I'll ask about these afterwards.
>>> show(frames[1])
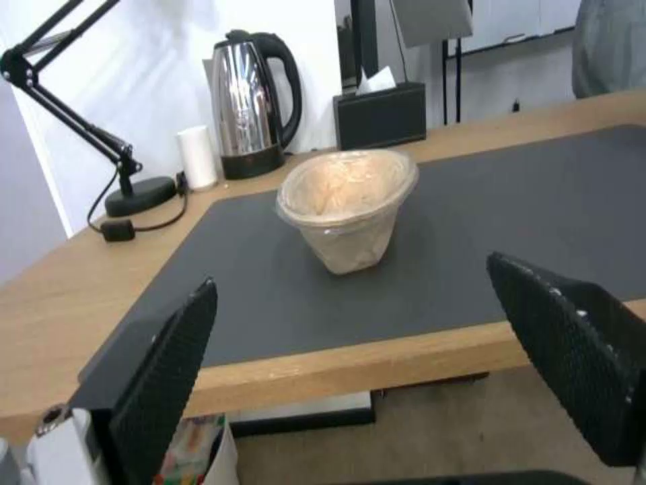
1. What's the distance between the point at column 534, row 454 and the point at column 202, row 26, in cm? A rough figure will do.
135
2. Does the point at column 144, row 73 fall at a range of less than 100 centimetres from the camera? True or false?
True
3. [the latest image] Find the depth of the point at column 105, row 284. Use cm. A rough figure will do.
40
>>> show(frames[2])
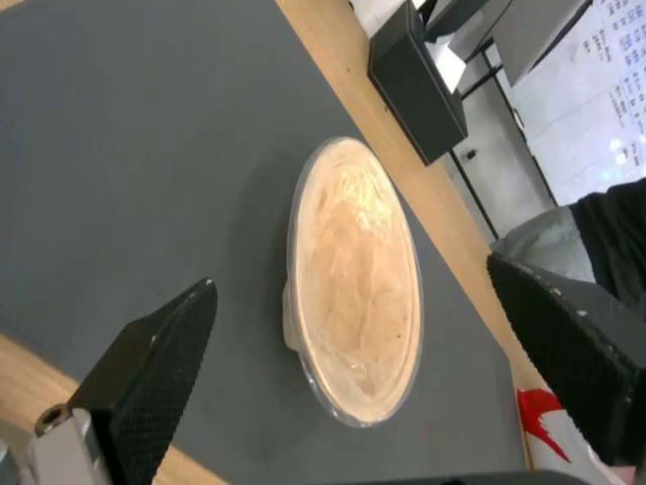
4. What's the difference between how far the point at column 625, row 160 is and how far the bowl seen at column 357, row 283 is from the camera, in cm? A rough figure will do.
198
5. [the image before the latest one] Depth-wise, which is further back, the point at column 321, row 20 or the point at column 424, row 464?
point at column 424, row 464
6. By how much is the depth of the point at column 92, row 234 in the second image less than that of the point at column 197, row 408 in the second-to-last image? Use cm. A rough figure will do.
4
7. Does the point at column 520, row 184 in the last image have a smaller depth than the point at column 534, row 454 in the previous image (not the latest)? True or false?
False
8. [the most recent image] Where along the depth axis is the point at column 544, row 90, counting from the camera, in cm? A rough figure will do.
226
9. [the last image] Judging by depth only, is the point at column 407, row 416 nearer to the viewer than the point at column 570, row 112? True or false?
True
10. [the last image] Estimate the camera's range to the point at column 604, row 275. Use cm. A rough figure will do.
96
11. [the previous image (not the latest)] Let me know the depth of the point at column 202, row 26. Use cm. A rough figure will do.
77
